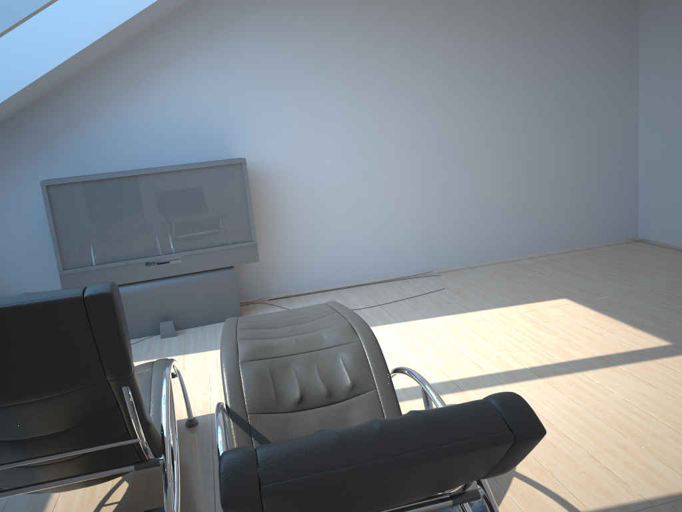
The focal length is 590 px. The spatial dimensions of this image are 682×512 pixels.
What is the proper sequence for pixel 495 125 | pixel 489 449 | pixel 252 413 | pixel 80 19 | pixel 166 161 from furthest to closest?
pixel 495 125, pixel 166 161, pixel 80 19, pixel 252 413, pixel 489 449

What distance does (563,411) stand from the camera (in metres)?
3.23

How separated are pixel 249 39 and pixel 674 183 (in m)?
4.59

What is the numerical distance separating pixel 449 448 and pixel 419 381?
0.94 metres

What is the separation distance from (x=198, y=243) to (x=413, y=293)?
2068 millimetres

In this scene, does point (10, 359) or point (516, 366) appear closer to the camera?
point (10, 359)

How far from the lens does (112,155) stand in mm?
5392

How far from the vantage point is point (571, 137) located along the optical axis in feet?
21.1

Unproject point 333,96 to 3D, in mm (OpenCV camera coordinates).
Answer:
(-75, -1554, 5754)

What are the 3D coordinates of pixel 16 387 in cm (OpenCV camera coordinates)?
(-95, 39, 174)

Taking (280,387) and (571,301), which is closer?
(280,387)

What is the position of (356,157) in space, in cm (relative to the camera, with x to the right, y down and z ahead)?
(16, -99, 592)

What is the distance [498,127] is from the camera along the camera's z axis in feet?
20.4

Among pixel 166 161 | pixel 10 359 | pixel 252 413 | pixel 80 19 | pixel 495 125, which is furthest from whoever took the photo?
pixel 495 125

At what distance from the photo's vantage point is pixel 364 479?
1.27 meters

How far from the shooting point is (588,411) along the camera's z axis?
10.5ft

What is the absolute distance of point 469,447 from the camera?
131 centimetres

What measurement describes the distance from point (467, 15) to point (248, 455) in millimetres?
5621

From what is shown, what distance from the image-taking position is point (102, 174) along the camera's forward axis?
4.96 m

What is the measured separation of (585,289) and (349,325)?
326 cm

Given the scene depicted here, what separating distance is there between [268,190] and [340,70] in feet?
4.43

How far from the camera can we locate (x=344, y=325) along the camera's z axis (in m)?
2.82

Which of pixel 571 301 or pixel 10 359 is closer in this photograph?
pixel 10 359
